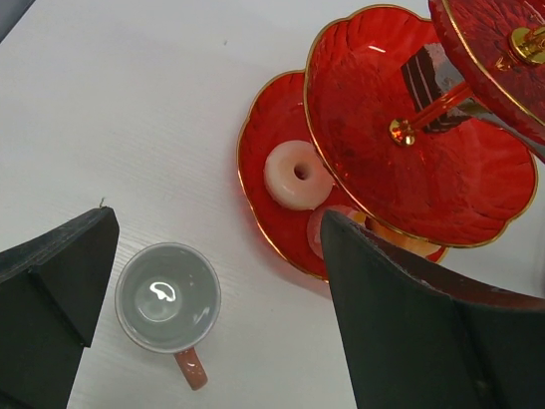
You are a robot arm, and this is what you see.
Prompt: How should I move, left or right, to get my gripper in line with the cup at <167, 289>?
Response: Left

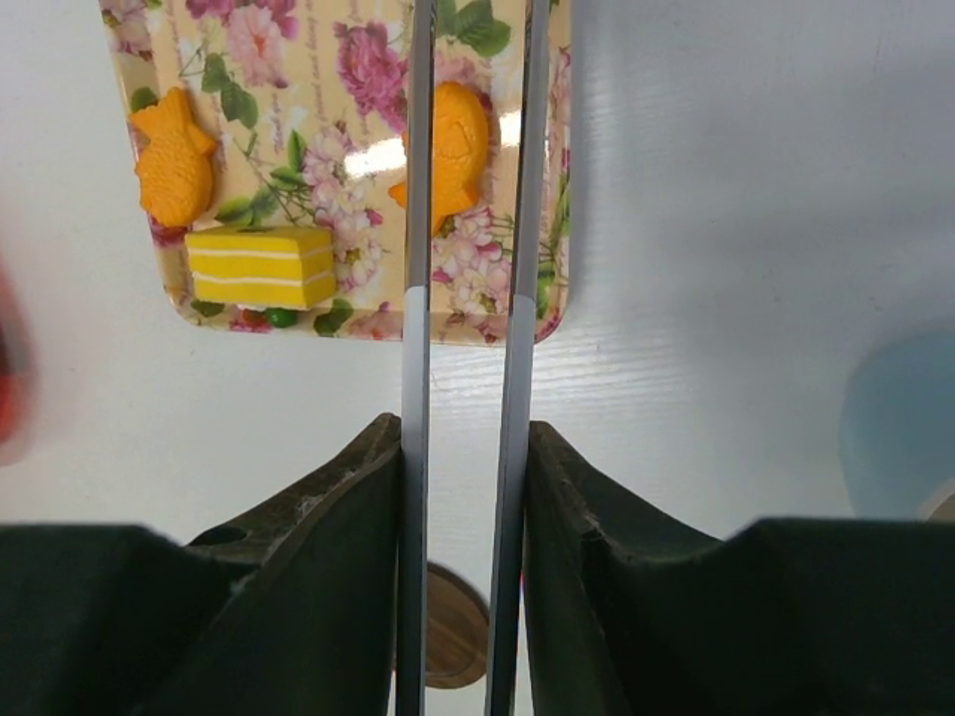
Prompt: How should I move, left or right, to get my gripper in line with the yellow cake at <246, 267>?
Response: Left

